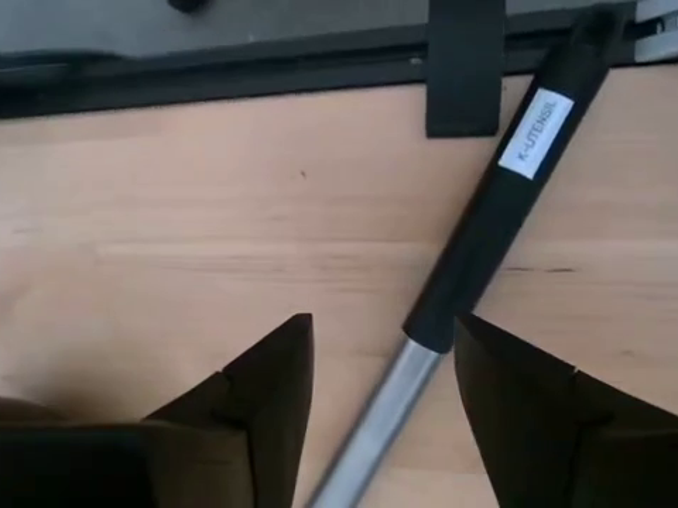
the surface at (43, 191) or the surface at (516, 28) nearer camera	The surface at (516, 28).
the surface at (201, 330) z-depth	203 mm.
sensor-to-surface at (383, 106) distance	175 mm.
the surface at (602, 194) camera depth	160 mm.
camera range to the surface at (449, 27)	159 mm.
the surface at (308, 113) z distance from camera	182 mm.
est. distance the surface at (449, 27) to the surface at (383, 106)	35 mm.
